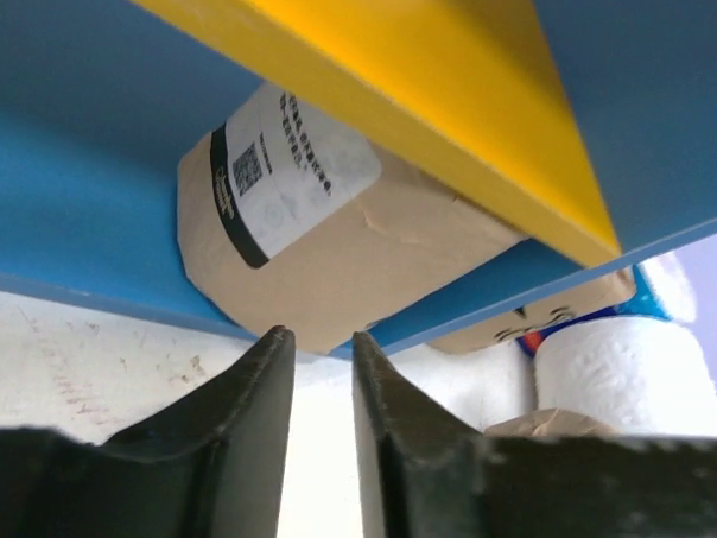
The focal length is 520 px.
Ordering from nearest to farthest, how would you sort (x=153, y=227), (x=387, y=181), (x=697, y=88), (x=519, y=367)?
1. (x=387, y=181)
2. (x=697, y=88)
3. (x=153, y=227)
4. (x=519, y=367)

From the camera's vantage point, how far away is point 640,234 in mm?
185

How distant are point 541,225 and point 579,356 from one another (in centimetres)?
23.1

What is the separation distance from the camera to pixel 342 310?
203 millimetres

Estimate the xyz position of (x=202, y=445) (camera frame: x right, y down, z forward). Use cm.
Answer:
(-2.0, 2.3, 6.5)

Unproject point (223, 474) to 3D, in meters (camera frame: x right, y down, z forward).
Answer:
(-0.017, 0.025, 0.062)

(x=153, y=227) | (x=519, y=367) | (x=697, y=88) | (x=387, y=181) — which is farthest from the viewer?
(x=519, y=367)

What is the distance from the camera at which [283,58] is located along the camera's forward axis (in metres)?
0.10

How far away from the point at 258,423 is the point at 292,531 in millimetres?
151

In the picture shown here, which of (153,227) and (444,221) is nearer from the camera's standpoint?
(444,221)

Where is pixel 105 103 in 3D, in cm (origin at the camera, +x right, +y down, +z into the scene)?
(-10.8, -7.0, 21.4)

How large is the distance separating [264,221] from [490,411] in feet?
0.79

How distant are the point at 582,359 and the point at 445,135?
0.28 metres

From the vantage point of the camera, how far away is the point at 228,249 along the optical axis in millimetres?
189

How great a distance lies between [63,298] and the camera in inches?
7.04

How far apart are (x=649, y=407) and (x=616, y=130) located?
19.4cm

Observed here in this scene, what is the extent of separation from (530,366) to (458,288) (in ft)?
0.70

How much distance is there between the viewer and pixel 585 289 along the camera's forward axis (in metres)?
0.27

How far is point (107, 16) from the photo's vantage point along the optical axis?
0.763 ft

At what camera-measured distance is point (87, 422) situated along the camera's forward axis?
17.2cm

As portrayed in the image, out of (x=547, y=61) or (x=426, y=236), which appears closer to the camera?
(x=426, y=236)

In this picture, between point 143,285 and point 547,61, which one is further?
point 547,61

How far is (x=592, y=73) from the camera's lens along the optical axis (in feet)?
0.70
